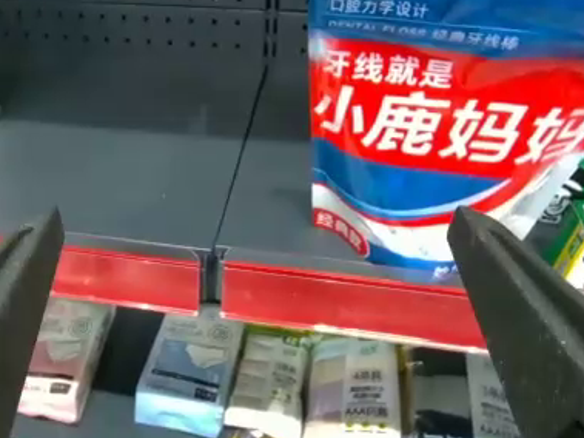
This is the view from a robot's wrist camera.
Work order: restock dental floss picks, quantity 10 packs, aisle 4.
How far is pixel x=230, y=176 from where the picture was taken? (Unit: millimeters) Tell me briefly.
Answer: Close to 391 millimeters.
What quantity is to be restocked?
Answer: 10 packs
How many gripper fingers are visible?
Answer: Two gripper fingers are visible.
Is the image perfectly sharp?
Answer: No, it looks somewhat soft and blurry.
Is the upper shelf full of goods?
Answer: No, much of the upper shelf is empty.
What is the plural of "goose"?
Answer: Geese
